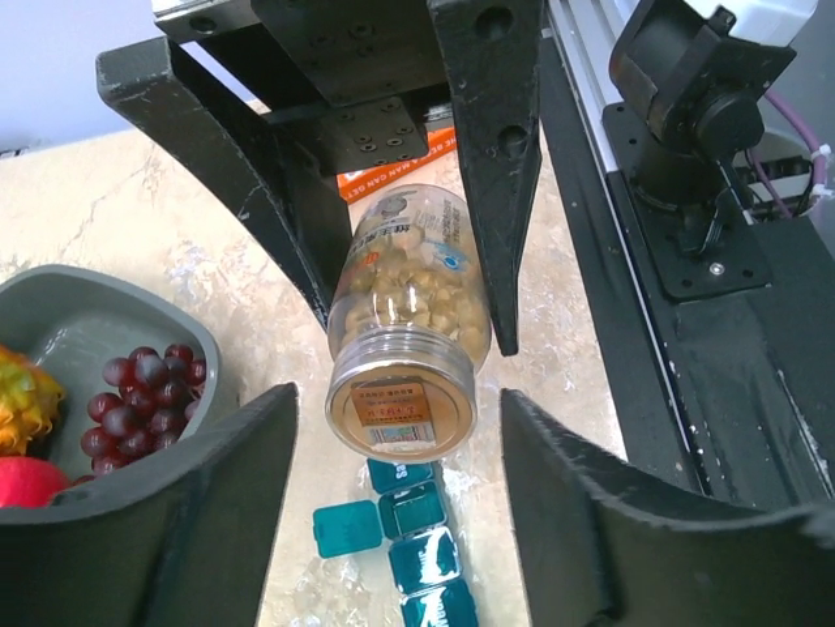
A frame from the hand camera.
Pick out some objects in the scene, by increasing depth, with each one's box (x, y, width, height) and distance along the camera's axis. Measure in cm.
1. red fruit: [102, 406, 38, 33]; 32.3 cm
2. red fruit: [81, 427, 36, 30]; 32.5 cm
3. red fruit: [0, 456, 70, 52]; 32.8 cm
4. red fruit: [87, 392, 36, 31]; 33.3 cm
5. red fruit: [102, 358, 32, 29]; 33.9 cm
6. red fruit: [124, 388, 33, 33]; 34.0 cm
7. red fruit: [134, 355, 34, 34]; 34.0 cm
8. red fruit: [149, 409, 38, 26]; 34.2 cm
9. red grape bunch: [81, 345, 125, 132]; 34.7 cm
10. red fruit: [155, 381, 35, 28]; 34.9 cm
11. red fruit: [185, 359, 22, 28]; 37.0 cm
12. red fruit: [164, 345, 30, 19]; 37.7 cm

